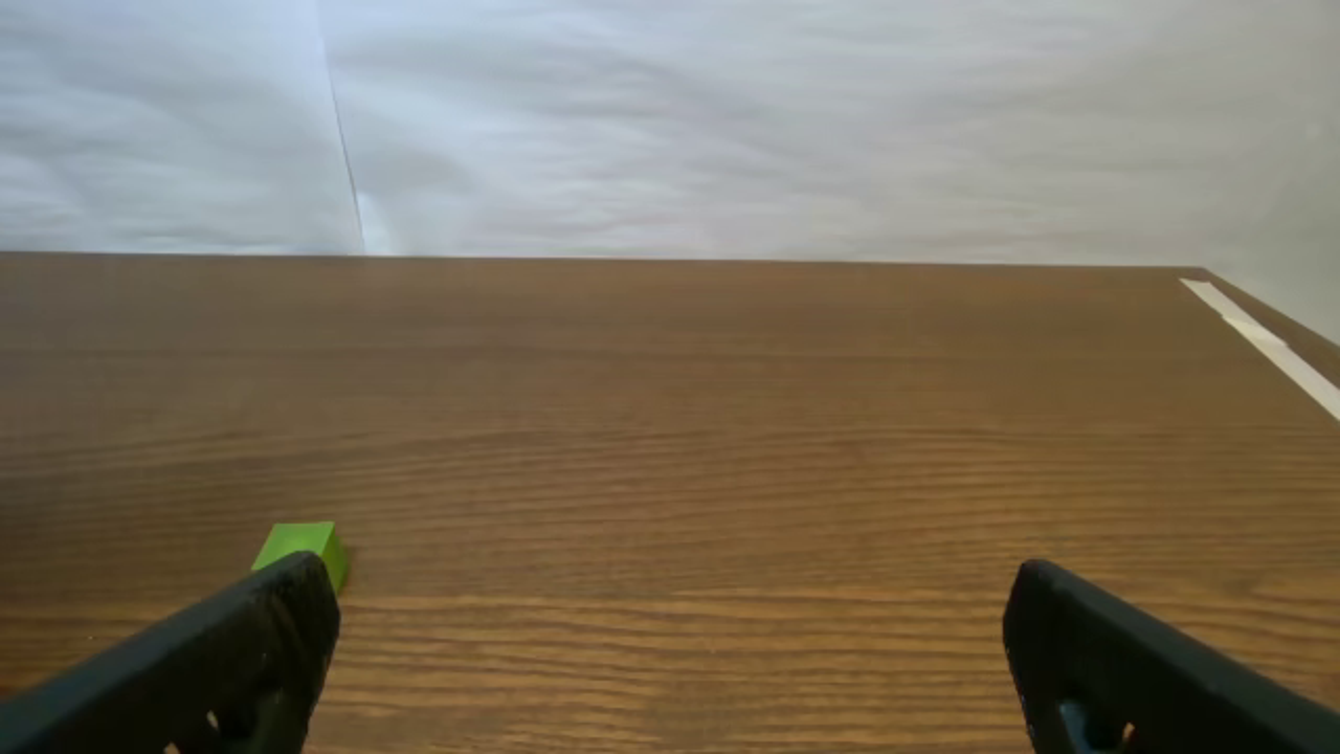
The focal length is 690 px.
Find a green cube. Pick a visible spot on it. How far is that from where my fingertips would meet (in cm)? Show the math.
Where the fingertips would meet: at (668, 595), depth ~ 9.9 cm
Green cube: at (296, 537), depth ~ 30.4 cm
Forward = object depth - fingertip depth = 30.4 - 9.9 = 20.5 cm
Right of the fingertips ~ -16.5 cm
Down from the fingertips ~ 3.8 cm
Straight-line distance = sqrt(forward**2 + right**2 + down**2) = sqrt(20.5**2 + (-16.5)**2 + 3.8**2) = 26.6 cm
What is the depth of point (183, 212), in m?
0.602
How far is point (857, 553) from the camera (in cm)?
34.1
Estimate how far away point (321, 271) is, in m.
0.599
